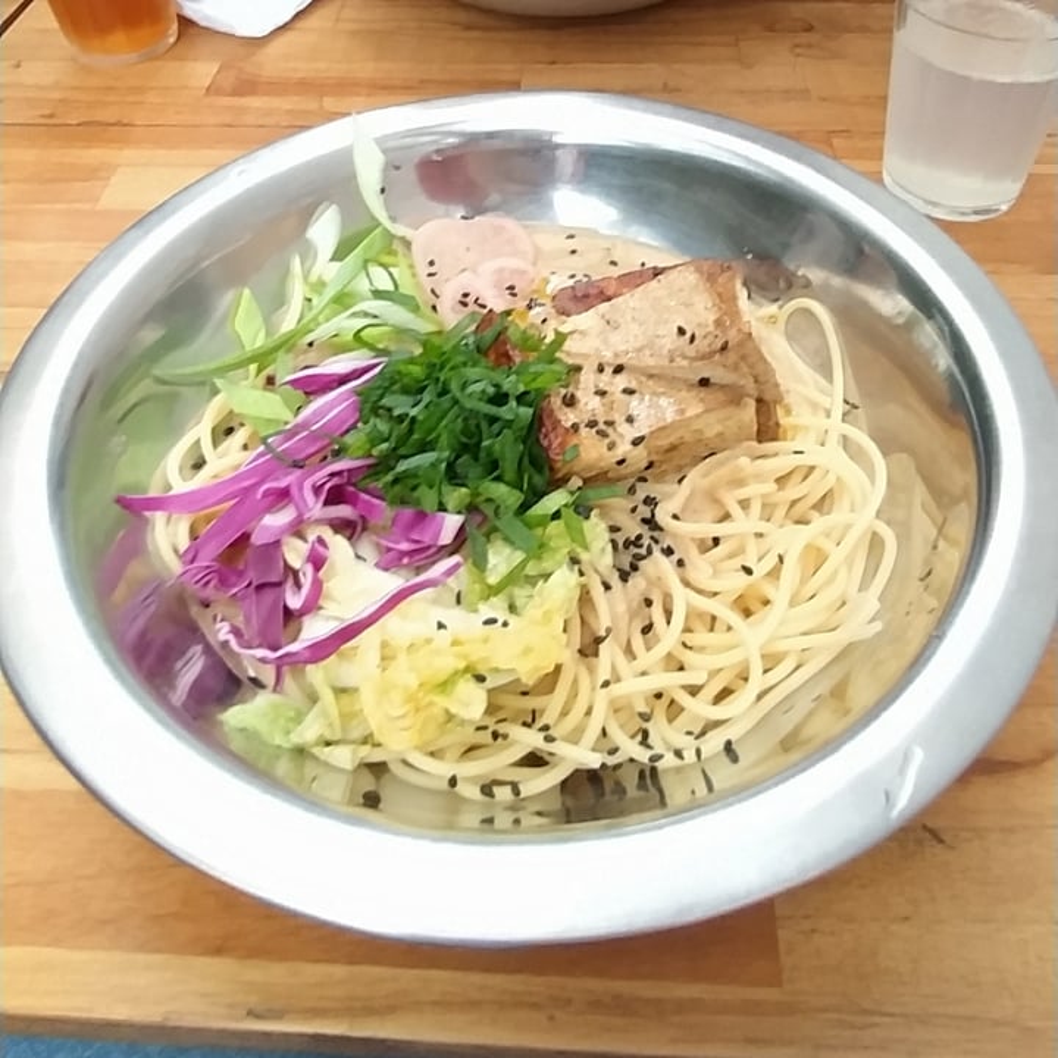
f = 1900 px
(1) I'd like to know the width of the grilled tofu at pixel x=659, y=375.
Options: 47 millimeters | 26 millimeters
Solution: 47 millimeters
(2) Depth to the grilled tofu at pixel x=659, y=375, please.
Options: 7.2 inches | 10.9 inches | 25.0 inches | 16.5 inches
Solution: 16.5 inches
